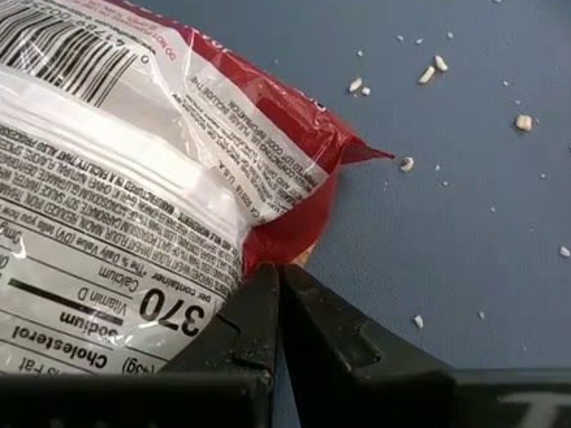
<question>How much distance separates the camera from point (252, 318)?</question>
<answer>Approximately 7.4 cm.</answer>
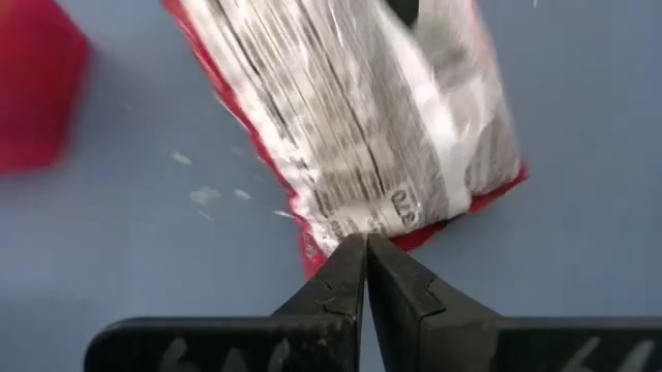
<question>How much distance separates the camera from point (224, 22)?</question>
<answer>Approximately 10.2 cm.</answer>
